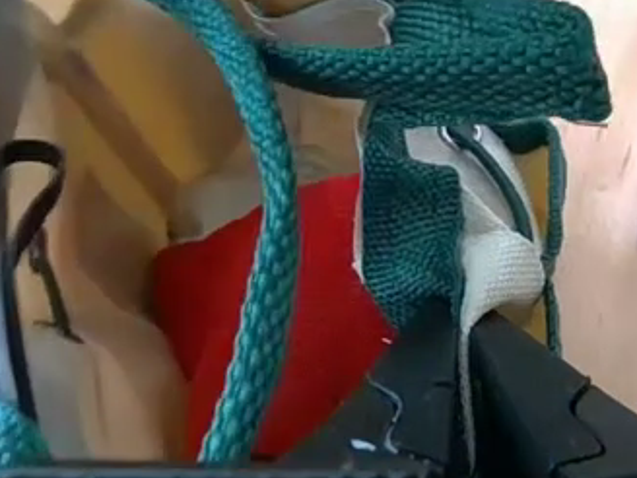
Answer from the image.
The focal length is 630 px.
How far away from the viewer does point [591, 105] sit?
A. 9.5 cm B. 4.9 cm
A

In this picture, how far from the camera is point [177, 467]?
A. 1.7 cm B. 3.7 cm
B

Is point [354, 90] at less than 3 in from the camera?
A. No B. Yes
A

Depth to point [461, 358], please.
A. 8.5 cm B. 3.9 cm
A

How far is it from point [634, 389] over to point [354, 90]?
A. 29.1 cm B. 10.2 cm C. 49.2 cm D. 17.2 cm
D

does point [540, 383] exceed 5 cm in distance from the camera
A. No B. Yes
B

